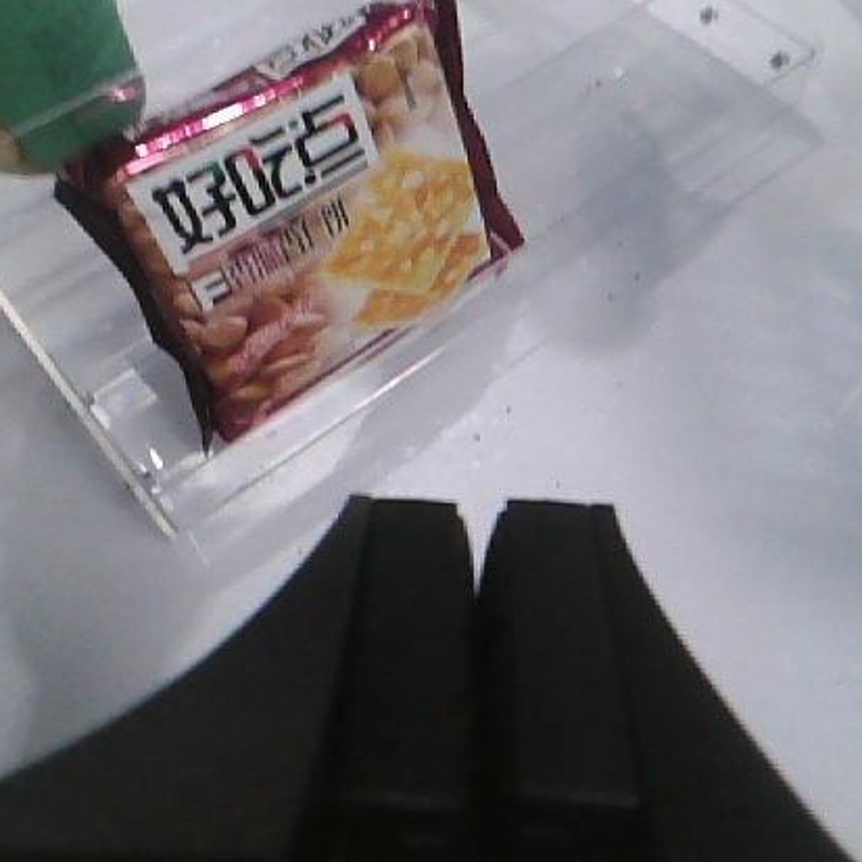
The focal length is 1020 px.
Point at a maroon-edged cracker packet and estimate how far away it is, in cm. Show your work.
Position in the image: (293, 216)
Opposite edges: (143, 306), (469, 111)
Size in pixels = √((469 − 143)² + (306 − 111)²) = 380 px
Physical size ≈ 13.4 cm
Depth = focal length × physical size ÷ size in pixels = 1020 × 13.4 ÷ 380 = 36.0 cm
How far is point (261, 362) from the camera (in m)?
0.36
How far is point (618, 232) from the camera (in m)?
0.45
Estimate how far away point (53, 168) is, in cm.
32.9
